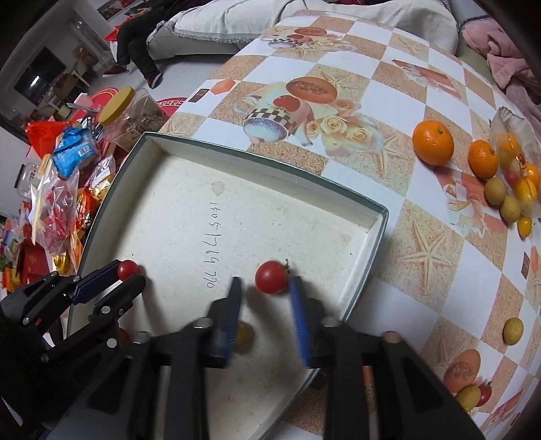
If I'm looking through this camera, how far away is the surface at x=172, y=120, in mm?
203 mm
camera to the surface at x=328, y=318 longer than camera to the surface at x=210, y=218?
nope
How much distance separates the camera from the surface at x=240, y=396, in mm?
115 mm
How much farther away does the surface at x=291, y=88 sit than the surface at x=191, y=141, in mm?
34 mm
What depth would a depth sensor at the camera report for the surface at x=205, y=335, in mm?
71 mm
How far do you reckon the surface at x=191, y=141 is from the surface at x=172, y=120, in mm?
104 mm
